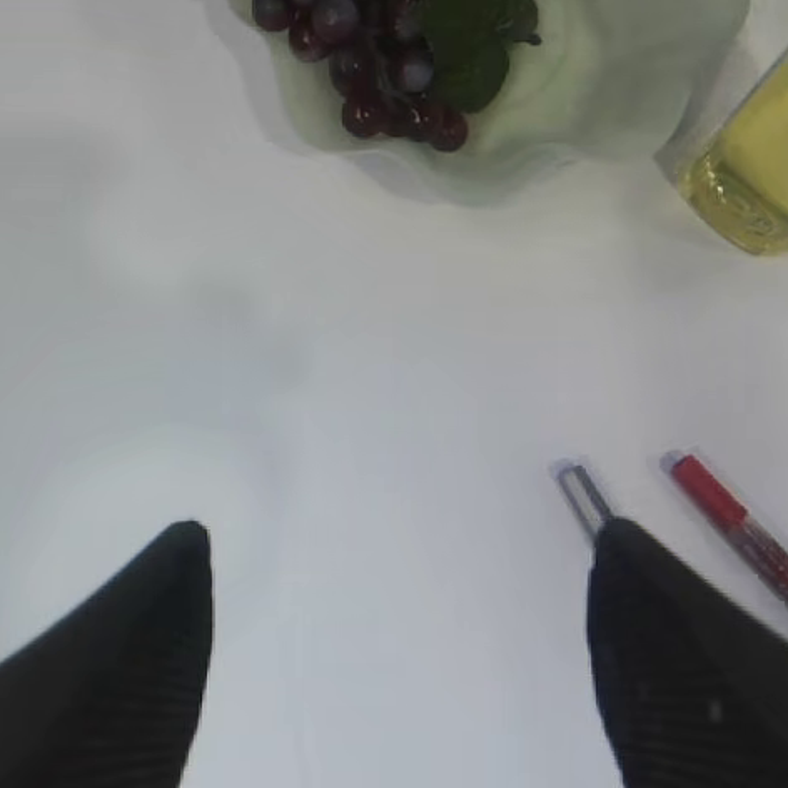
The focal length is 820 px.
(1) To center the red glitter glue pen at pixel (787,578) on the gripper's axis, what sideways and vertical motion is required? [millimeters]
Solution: right: 165, down: 137
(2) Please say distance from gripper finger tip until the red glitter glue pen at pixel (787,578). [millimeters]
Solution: 287
